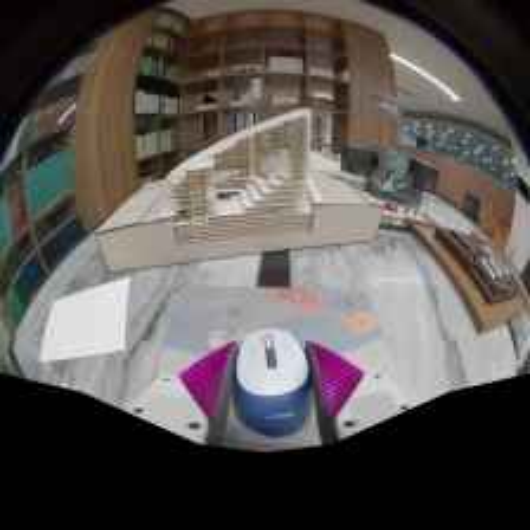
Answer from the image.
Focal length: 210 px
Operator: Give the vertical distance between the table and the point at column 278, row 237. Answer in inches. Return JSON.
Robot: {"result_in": 1.2}
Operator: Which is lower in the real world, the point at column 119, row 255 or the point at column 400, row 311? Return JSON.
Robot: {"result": "point at column 400, row 311"}
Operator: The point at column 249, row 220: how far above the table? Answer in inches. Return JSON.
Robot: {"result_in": 2.5}
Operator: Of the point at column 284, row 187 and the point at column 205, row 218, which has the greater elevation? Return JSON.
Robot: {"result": "point at column 284, row 187"}
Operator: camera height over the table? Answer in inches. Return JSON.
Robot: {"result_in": 7.7}
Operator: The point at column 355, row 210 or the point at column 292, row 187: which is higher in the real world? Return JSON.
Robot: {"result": "point at column 292, row 187"}
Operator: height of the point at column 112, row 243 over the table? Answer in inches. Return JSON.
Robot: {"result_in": 2.4}
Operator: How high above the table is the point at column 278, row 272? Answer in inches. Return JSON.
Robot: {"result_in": 0.0}
